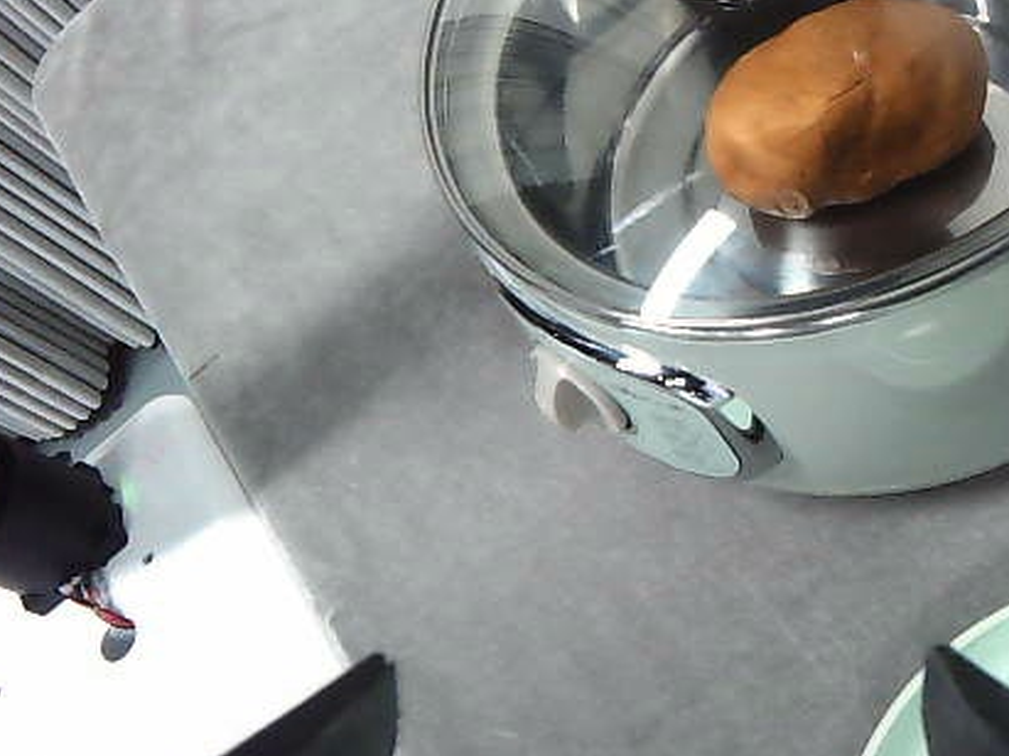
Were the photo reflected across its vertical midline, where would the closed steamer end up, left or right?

left

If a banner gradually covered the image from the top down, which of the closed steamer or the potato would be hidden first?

the potato

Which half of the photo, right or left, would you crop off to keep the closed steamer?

left

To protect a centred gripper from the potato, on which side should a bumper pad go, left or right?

right

